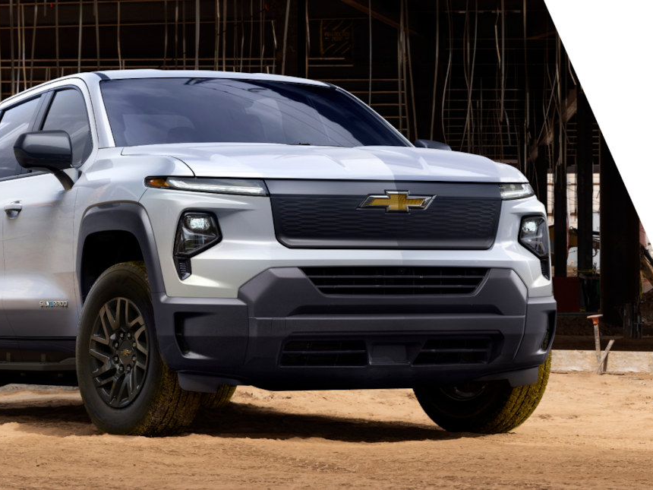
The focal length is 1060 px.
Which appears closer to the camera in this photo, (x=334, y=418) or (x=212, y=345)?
(x=212, y=345)

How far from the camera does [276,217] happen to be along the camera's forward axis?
467 centimetres

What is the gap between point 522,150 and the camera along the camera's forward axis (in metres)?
37.3

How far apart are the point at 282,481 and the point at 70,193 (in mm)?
2196

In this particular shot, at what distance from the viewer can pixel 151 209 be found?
470 cm

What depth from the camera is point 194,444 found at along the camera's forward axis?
484 centimetres

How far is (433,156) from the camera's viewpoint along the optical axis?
5312mm

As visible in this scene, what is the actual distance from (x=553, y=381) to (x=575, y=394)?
109 centimetres

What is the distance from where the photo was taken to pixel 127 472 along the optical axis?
4.08m

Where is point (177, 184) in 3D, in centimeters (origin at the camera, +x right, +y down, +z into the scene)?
(-66, -27, 468)

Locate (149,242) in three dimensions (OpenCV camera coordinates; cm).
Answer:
(-79, -1, 470)

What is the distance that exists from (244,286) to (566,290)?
2199cm

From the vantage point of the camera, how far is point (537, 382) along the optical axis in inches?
222

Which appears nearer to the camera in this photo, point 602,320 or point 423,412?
point 423,412

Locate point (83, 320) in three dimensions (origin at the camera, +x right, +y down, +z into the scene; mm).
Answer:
(-1204, 373, 5227)

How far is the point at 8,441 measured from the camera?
5.01 metres

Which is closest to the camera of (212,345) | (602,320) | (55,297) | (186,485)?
(186,485)

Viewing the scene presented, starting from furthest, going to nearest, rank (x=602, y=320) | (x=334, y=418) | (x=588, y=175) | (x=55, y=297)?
(x=588, y=175)
(x=602, y=320)
(x=334, y=418)
(x=55, y=297)

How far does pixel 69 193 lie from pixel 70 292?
0.51 metres

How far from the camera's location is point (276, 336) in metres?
4.60

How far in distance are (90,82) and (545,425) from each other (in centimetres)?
356

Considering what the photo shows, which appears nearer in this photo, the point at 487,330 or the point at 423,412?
the point at 487,330

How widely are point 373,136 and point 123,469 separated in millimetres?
2714
